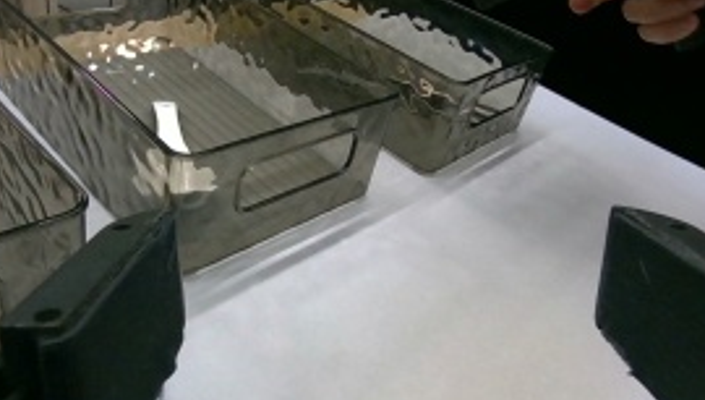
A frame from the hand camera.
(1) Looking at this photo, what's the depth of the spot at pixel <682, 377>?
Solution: 3.2 in
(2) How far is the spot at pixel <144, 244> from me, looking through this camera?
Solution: 3.3 in
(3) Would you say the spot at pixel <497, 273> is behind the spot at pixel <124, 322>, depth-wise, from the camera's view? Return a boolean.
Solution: true
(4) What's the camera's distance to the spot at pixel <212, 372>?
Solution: 9.8 in
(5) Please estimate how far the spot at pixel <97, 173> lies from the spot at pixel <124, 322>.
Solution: 10.1 in
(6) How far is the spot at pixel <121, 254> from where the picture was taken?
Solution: 3.1 in
